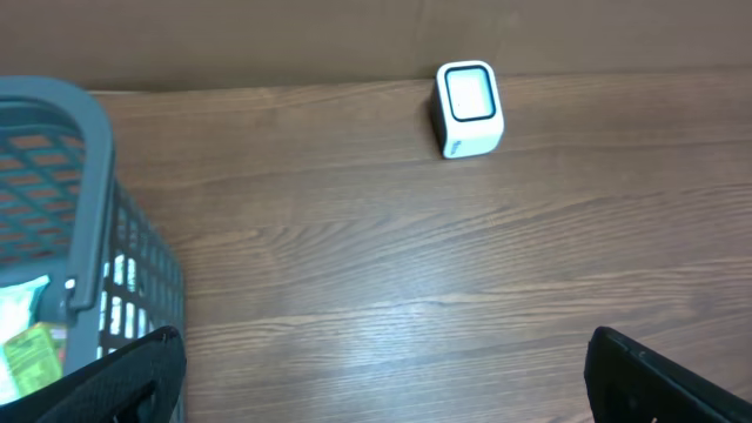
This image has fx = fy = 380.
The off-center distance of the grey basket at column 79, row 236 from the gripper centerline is 7in to the left.
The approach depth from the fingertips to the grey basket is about 5in.
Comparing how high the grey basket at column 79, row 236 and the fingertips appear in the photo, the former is higher.
